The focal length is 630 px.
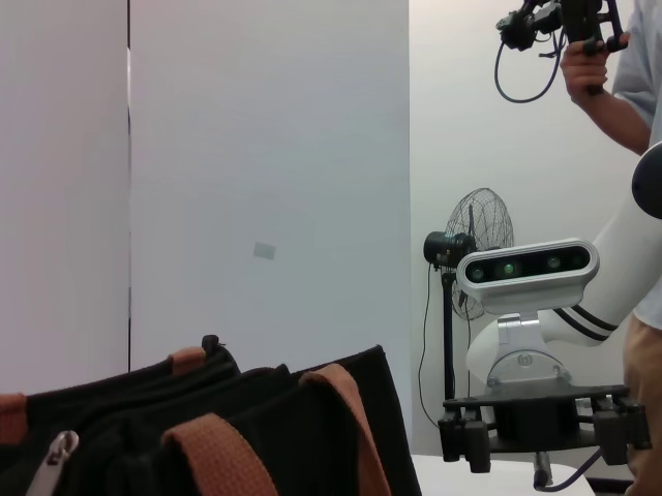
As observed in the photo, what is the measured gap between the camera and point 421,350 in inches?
107.23

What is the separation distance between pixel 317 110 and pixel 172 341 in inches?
15.28

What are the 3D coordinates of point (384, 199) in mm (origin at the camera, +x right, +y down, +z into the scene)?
(82, -70, 858)

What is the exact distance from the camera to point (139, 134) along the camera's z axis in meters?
0.92

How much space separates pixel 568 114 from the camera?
250.5 centimetres

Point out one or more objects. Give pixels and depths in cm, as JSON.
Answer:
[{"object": "desk fan", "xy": [478, 228], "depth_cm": 259.4}]

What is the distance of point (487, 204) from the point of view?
2588 mm

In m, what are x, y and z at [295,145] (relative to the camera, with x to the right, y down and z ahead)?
(-0.040, -0.148, 0.879)

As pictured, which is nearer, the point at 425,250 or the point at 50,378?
the point at 50,378

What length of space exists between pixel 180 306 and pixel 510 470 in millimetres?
487

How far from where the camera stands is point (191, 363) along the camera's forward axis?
13.17 inches

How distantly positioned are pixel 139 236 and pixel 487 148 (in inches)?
76.25

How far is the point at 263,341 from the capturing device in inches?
34.80

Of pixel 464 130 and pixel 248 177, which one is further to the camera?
pixel 464 130

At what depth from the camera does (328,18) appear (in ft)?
2.85

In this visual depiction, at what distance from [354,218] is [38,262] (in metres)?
0.40

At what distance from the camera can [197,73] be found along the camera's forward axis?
904 mm

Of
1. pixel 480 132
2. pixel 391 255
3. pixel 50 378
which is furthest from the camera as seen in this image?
pixel 480 132
